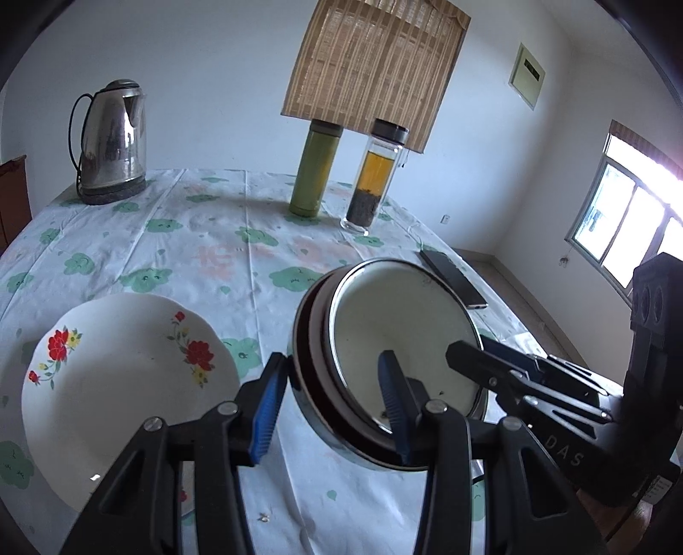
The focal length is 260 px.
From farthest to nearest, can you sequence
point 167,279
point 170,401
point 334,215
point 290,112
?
point 290,112 → point 334,215 → point 167,279 → point 170,401

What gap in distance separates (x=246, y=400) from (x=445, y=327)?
0.134 meters

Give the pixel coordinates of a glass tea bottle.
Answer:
[376, 175]

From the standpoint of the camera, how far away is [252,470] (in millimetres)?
143

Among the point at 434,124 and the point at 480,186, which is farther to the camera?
the point at 480,186

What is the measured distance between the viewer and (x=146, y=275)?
0.246m

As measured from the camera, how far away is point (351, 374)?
0.497 ft

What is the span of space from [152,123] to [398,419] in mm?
1916

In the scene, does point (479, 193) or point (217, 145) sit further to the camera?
point (479, 193)

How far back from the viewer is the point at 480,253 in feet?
9.496

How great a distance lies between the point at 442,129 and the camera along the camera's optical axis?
5.740 feet

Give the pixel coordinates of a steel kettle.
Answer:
(113, 141)

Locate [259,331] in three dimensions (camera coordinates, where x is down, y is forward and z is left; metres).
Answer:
(0.039, 0.243, 0.071)

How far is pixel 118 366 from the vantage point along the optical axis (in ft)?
0.490

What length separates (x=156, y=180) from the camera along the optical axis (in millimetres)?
457

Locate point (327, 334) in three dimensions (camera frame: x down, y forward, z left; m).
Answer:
(0.018, 0.112, 0.003)

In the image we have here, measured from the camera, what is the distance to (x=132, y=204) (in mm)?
356

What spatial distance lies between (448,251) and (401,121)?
64.55 inches

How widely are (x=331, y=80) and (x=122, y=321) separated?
1866mm

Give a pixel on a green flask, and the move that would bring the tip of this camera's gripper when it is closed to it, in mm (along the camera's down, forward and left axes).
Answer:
(316, 171), offset (-251, 303, 31)
